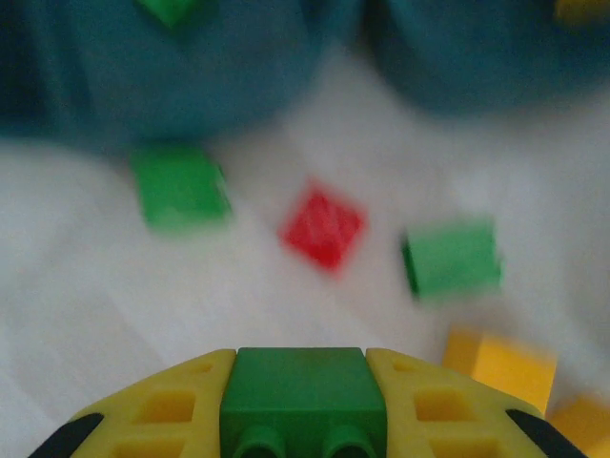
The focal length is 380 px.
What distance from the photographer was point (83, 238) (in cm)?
18.6

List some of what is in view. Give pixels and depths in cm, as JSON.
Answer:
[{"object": "green lego", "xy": [303, 396], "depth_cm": 6.2}]

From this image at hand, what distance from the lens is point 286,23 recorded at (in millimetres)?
195

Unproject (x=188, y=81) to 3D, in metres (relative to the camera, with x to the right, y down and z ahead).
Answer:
(-0.058, -0.077, 0.193)

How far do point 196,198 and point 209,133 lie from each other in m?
0.038

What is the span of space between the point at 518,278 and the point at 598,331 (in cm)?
4.5

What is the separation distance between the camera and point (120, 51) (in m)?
0.194

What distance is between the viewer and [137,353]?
180 mm

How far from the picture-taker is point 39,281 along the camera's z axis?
184 millimetres

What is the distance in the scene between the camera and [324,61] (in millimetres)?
197

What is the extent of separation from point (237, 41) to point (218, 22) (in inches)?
0.59

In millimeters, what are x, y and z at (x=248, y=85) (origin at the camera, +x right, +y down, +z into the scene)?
(-26, -73, 189)

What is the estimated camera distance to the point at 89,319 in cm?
18.2

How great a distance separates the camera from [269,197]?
18.9 centimetres

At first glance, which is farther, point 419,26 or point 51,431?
point 419,26

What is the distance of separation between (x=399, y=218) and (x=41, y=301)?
0.598 feet

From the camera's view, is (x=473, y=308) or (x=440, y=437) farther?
(x=473, y=308)
